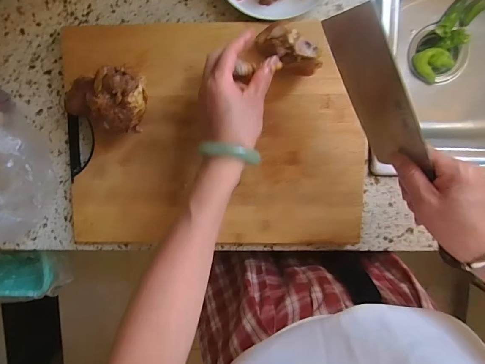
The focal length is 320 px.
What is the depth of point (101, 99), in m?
0.369
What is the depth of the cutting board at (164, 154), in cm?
43.9
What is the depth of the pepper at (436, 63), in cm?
63.0
